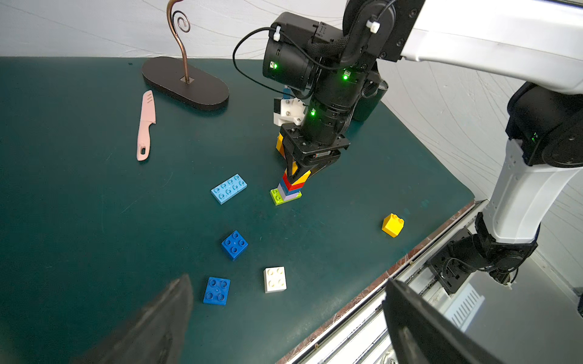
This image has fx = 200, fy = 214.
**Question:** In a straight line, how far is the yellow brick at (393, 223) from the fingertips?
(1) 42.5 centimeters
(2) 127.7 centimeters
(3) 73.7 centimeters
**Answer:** 1

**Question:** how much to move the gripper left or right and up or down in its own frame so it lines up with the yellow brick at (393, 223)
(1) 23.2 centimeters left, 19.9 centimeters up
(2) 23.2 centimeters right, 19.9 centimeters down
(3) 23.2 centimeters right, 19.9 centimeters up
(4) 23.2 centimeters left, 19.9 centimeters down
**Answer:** 2

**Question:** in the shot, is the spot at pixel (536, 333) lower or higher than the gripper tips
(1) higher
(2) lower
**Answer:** 2

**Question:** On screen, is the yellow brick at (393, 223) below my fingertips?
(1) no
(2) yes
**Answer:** 1

